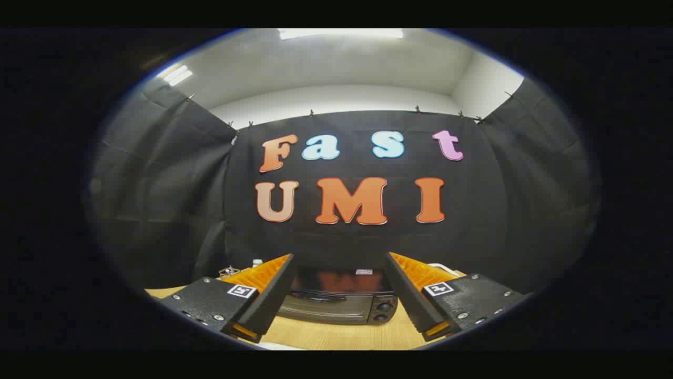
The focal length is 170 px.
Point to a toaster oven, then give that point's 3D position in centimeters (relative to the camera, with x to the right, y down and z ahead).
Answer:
(339,300), at (-0.3, 25.5, 30.5)

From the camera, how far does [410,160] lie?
32.64 inches

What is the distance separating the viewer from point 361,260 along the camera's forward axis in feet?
2.619

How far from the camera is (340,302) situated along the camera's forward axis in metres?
0.304

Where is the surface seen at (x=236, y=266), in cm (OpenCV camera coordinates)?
(-68.3, 52.5, 88.3)

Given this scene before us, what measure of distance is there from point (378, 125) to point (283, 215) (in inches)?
30.76

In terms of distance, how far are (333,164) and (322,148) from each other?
12.6 cm

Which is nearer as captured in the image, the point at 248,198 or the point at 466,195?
the point at 466,195

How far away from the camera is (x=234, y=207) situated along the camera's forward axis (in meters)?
0.929

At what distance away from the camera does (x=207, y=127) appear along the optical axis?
76.3cm

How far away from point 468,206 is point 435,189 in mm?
233

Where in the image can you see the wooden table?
(336, 337)

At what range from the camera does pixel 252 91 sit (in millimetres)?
1579

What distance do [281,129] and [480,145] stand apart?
4.221 ft

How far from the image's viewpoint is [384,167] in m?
0.842

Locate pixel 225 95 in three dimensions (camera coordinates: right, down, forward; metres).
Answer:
(-1.545, -1.552, 1.503)

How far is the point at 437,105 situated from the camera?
142.5 centimetres

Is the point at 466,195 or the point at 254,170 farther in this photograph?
the point at 254,170
